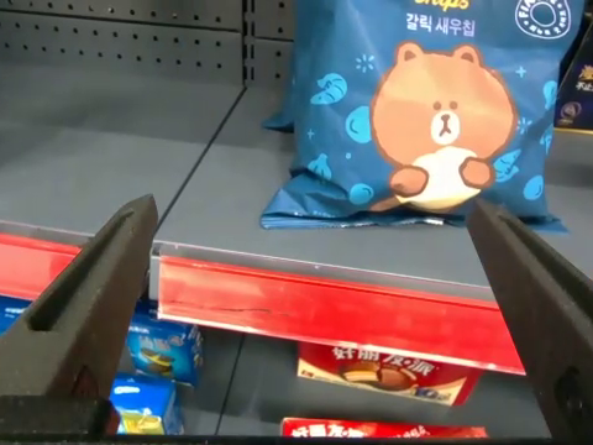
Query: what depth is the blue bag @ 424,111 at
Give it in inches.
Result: 9 inches.
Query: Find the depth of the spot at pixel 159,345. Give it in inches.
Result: 20 inches.
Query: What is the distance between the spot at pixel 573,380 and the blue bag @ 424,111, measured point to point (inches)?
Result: 7 inches.
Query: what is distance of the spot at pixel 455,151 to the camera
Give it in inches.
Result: 9 inches.
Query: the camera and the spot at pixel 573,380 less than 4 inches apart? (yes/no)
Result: Yes.
